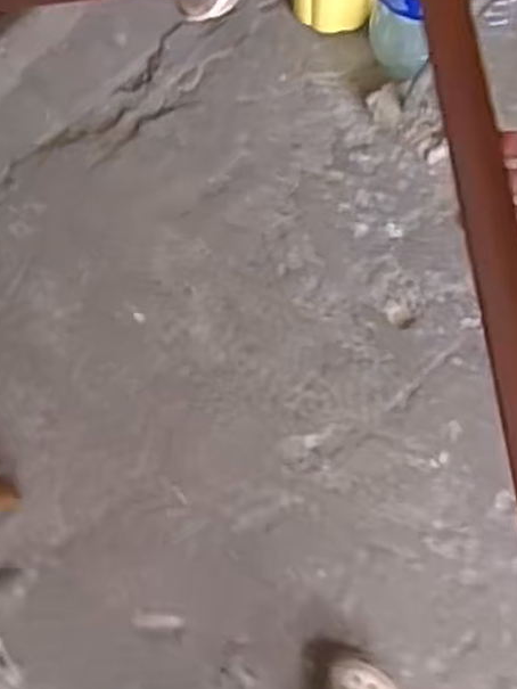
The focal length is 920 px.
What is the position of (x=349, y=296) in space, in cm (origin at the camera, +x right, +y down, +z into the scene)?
(15.4, -8.3, 156.5)

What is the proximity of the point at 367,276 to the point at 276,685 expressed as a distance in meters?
0.64

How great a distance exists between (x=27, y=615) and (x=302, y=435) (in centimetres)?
47.7

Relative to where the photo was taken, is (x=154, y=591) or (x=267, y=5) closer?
(x=154, y=591)

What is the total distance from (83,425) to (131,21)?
806mm

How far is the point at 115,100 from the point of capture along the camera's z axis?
1.72 m

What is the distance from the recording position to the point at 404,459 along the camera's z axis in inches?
57.55

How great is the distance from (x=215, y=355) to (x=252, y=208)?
282 millimetres

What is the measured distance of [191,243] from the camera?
5.289 feet

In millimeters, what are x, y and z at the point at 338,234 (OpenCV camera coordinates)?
(141, -195, 1603)

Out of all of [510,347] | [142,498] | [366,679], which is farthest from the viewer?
[142,498]

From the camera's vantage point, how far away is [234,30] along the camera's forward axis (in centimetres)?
174.3

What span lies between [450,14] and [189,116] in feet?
3.88

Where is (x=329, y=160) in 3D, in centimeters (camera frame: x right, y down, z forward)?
(13.1, -33.9, 166.0)

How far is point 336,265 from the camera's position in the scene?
158.3 centimetres

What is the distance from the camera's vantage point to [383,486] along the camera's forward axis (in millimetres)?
1449

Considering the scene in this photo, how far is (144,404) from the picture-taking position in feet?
4.96

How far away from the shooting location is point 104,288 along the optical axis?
1.59 m

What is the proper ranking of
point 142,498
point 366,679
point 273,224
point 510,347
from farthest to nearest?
point 273,224
point 142,498
point 366,679
point 510,347

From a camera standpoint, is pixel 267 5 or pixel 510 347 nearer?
pixel 510 347

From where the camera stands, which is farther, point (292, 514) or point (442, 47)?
point (292, 514)

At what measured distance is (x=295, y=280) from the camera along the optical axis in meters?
1.58

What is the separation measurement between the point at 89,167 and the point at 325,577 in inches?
32.31
